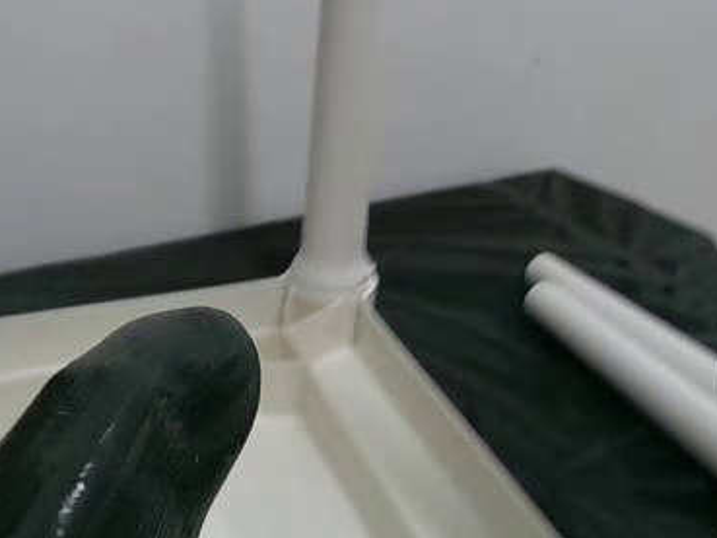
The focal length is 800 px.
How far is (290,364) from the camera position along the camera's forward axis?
0.431 metres

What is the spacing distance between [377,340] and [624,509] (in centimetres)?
15.6

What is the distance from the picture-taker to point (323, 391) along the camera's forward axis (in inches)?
16.26

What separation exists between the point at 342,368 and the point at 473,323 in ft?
0.378

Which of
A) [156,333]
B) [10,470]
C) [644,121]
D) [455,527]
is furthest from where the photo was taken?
[644,121]

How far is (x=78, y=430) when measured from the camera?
0.220 ft

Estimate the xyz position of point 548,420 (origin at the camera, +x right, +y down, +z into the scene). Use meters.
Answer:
(0.103, 0.082, 0.420)

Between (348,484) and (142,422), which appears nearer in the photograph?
(142,422)

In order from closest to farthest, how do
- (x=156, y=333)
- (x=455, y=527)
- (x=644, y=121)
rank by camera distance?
(x=156, y=333) → (x=455, y=527) → (x=644, y=121)

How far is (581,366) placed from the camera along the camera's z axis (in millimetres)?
471

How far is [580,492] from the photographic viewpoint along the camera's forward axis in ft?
1.198

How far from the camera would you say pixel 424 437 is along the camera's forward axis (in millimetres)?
381

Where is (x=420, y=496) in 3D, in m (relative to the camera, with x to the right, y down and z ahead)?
(0.028, 0.100, 0.344)

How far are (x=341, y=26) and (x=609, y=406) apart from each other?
0.825ft

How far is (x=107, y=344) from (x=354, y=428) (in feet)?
1.029

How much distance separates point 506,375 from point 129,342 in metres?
0.400

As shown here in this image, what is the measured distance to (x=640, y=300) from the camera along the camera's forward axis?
545 mm

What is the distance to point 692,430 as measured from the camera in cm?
39.0

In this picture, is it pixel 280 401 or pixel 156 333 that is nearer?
pixel 156 333

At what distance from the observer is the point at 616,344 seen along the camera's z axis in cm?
44.7

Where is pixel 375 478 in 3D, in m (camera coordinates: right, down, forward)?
(0.008, 0.094, 0.352)
